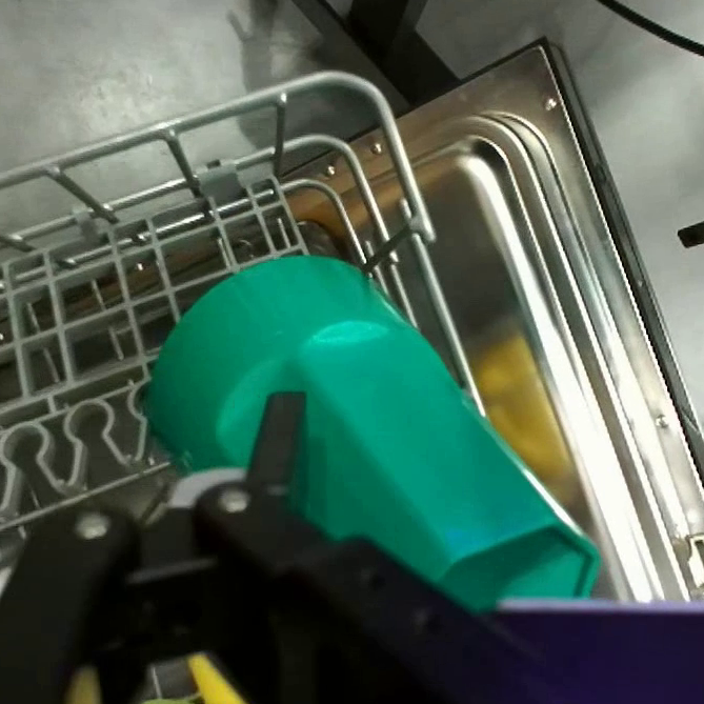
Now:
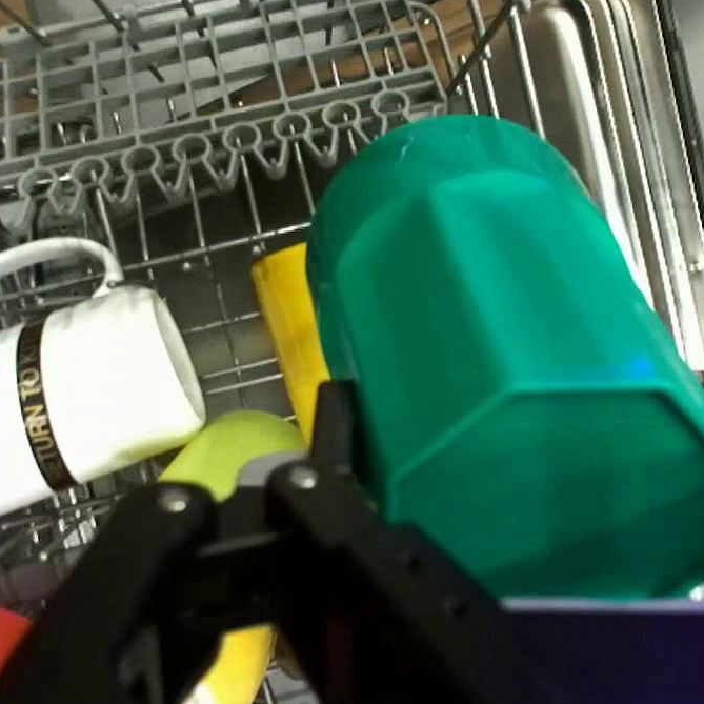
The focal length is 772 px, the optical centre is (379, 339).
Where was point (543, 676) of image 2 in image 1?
on the gripper
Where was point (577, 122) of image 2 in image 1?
[508, 278]
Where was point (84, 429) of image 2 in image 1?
out of view
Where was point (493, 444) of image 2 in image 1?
out of view
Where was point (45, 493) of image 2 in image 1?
out of view
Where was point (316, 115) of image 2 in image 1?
hidden
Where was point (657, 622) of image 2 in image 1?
on the gripper
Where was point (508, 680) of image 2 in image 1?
on the gripper
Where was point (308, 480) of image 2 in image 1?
on the gripper
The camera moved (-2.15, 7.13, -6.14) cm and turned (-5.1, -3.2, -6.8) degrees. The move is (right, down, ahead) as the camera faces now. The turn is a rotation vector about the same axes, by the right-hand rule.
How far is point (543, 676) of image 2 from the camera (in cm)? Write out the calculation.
Match in image 1: it moves with the camera, so can't triangulate
Depth by eye ≈ 7.3 cm
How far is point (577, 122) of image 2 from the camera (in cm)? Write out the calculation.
Match in image 1: (508, 278)
Lens distortion: small
Without the rotation = (508, 278) rotated by (5.1, 3.2, 6.8) degrees = (565, 226)
Disparity in y = 226 − 122 = 104 px
Pixels from centre = 226 − 339 = -113 px
Depth = (focal length × move down − pixels from centre × move ahead) ÷ disparity = (772 × 7.13 − (-113) × (-6.14)) ÷ 104 = (5504.36 − 693.82) ÷ 104 = 4810.54 ÷ 104 = 46.3 cm
